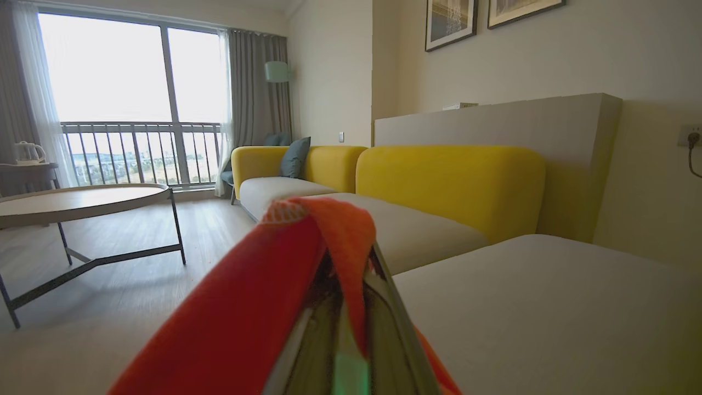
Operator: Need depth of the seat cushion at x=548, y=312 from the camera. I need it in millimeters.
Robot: 509
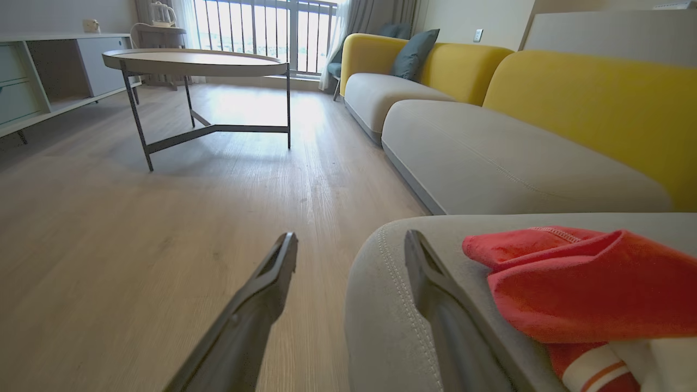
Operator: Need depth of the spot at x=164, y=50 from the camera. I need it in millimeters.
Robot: 1342
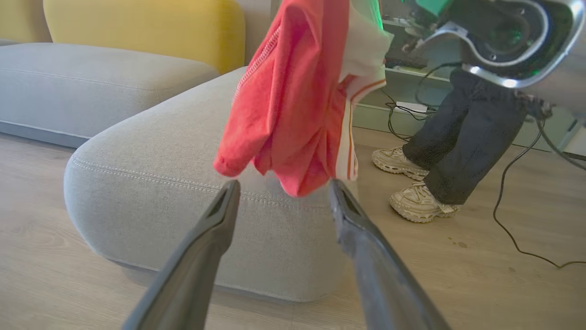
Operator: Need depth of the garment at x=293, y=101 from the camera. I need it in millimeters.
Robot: 175
